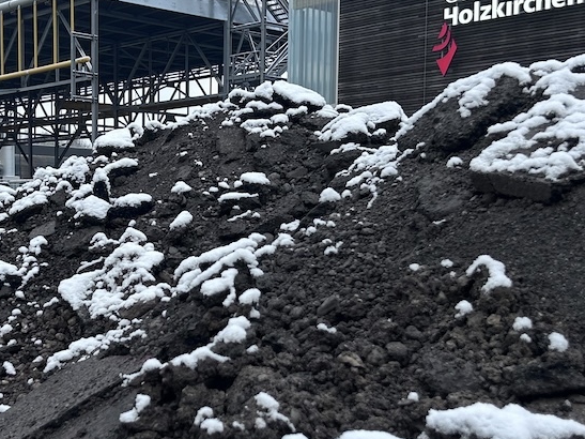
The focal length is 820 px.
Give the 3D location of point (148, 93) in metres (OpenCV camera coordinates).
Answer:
(-5.56, -4.81, 31.19)

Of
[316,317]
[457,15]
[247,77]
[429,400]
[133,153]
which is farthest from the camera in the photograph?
[247,77]

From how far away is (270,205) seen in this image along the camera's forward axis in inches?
191

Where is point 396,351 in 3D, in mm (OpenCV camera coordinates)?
(375, 486, 3027)

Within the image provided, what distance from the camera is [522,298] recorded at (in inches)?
123

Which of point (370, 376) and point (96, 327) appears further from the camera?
point (96, 327)

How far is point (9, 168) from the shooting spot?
31.2 meters

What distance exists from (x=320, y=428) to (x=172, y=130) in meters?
3.97

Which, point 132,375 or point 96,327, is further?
point 96,327

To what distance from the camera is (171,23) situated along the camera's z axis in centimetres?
2632

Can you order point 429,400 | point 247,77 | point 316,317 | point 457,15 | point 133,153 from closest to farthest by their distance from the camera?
point 429,400 < point 316,317 < point 133,153 < point 457,15 < point 247,77

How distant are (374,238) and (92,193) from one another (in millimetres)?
2434

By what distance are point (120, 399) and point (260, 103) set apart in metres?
3.27

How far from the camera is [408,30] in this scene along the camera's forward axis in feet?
63.3

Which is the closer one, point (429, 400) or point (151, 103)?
point (429, 400)

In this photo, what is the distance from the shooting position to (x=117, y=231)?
16.6ft

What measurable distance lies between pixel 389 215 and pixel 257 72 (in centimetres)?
2219

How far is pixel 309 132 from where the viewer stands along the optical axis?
5.66 metres

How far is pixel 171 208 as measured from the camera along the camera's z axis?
507 cm

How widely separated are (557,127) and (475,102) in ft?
2.18

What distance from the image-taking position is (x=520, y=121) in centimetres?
398

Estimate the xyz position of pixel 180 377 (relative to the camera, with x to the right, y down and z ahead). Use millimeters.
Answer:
(-423, 594, 3020)

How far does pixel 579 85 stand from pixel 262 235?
66.4 inches
